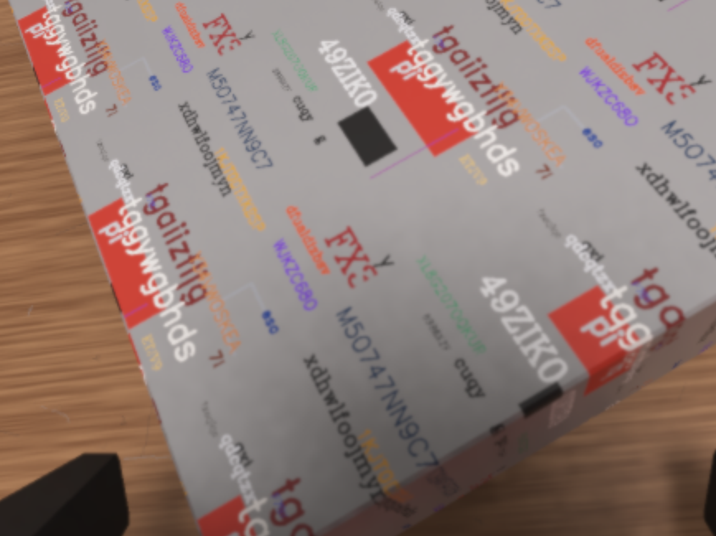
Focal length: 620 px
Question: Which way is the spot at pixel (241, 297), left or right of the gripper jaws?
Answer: left

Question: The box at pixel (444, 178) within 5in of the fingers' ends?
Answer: yes

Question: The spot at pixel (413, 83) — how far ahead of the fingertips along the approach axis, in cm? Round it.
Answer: 4cm

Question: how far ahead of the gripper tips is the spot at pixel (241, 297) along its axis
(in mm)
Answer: 15mm

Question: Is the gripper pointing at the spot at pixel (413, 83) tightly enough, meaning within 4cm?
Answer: no

